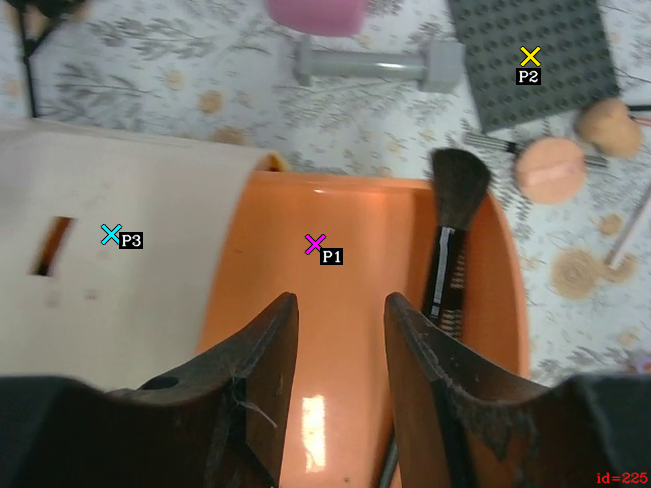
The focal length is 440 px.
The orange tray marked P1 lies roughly 68 millimetres from the fingertips.
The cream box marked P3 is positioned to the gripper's left.
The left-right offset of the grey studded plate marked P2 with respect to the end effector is 164 millimetres right.
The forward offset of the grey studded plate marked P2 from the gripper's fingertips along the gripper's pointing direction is 292 millimetres.
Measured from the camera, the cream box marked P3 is 150 millimetres away.
